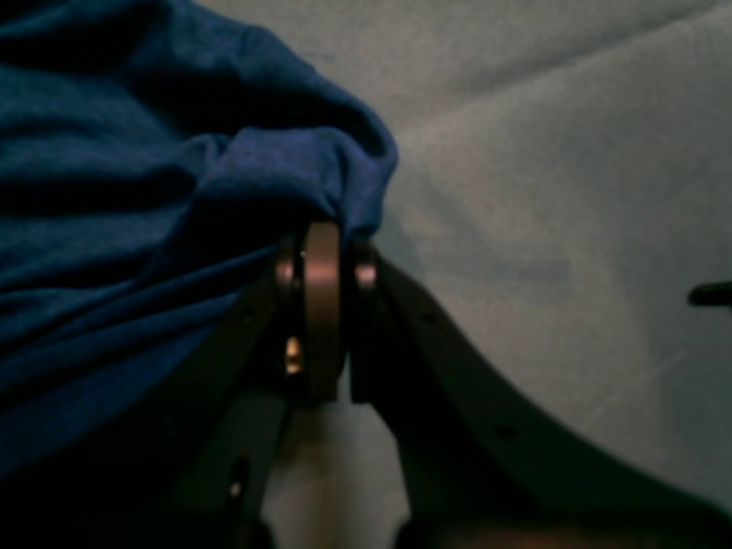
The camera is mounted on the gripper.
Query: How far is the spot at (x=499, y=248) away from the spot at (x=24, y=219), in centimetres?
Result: Just about 15.1 centimetres.
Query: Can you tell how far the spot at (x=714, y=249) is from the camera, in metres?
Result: About 0.136 metres.
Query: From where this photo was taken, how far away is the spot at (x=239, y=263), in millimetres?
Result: Its depth is about 118 millimetres.
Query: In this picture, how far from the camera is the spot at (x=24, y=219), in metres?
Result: 0.124 metres or so.
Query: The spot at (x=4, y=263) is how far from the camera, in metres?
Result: The depth is 0.121 metres.
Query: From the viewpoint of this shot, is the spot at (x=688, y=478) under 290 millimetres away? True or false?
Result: True
